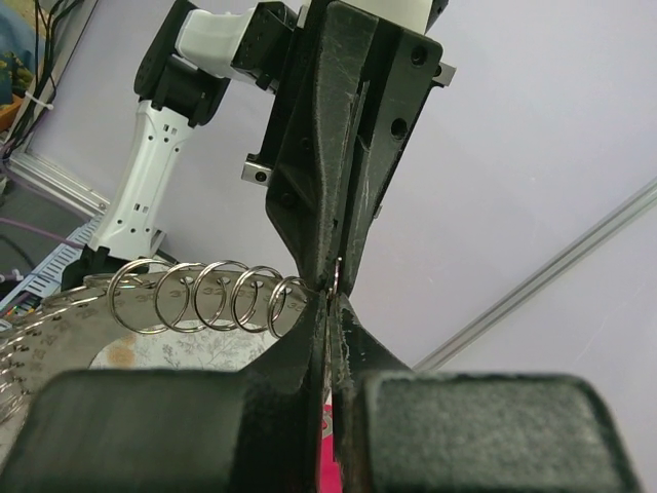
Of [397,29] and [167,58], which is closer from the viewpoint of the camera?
[397,29]

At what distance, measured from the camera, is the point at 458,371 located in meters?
0.996

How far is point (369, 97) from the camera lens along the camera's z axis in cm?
17.5

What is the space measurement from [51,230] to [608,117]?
1021 mm

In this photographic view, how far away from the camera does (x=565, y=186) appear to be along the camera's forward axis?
0.824m

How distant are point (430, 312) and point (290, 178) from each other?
33.80 inches

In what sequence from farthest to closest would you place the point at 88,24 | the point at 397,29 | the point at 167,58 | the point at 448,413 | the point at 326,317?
the point at 88,24, the point at 167,58, the point at 397,29, the point at 326,317, the point at 448,413

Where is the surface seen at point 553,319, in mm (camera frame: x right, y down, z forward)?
(480, 149, 864)

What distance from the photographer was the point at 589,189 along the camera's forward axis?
830mm

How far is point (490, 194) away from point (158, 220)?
2.242 feet

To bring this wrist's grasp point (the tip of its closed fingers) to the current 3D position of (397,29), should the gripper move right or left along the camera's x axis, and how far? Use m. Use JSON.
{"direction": "right", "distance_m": 0.029}

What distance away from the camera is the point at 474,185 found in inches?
32.12

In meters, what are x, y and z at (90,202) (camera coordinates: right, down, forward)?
(-0.459, -0.092, 0.759)

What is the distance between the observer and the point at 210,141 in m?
0.743

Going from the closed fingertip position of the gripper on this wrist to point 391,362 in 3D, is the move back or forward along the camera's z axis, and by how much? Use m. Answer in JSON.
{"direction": "back", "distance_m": 0.065}

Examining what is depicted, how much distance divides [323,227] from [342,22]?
85 mm

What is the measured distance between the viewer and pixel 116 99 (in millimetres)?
699

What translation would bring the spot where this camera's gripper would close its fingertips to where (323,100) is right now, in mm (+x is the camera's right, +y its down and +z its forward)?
(-3, -81, 16)

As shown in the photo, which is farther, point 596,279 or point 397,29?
point 596,279

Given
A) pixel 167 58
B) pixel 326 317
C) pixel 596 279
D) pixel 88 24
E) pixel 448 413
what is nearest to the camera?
pixel 448 413

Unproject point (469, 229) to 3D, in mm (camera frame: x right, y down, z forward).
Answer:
(297, -47, 868)

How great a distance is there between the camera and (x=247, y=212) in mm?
821

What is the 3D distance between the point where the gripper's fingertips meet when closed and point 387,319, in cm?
86.8

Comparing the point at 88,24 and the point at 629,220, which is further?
the point at 629,220

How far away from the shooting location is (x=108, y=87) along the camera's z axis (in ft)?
2.261

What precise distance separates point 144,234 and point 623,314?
842 millimetres

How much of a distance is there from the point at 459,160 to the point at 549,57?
0.227m
